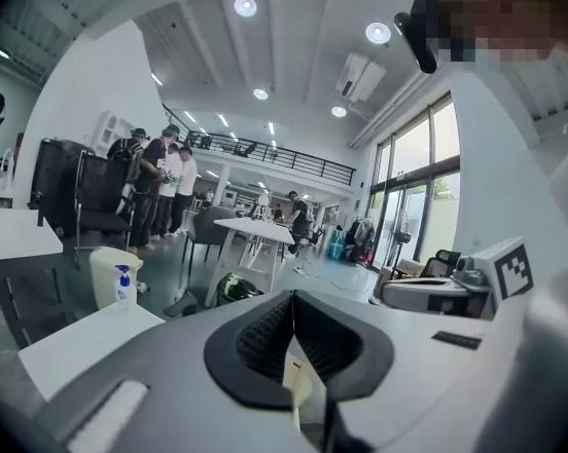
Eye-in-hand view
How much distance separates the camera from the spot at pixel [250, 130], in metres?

5.67 m

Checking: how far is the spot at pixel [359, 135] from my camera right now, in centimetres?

472 cm

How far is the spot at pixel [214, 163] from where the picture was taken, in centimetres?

547 cm

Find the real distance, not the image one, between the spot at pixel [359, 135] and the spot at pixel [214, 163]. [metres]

5.57 m

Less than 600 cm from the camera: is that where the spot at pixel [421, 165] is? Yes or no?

yes

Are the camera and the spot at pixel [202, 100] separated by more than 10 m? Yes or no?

no

